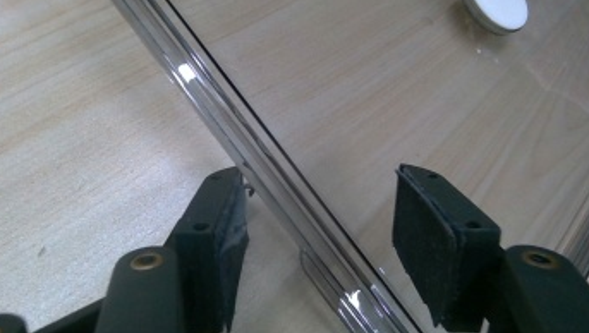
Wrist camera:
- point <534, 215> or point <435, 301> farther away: point <534, 215>
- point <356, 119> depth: 14.2 centimetres
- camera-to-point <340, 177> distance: 12.9 centimetres
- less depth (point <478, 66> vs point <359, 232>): point <359, 232>
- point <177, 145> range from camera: 11.5 centimetres
